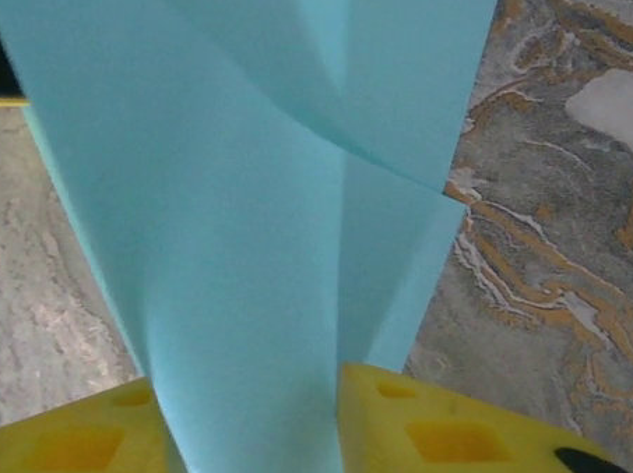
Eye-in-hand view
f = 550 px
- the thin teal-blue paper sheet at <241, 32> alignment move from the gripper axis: Left: 0.004 metres; up: 0.057 metres.
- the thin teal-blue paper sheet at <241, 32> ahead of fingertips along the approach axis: 0.019 metres.
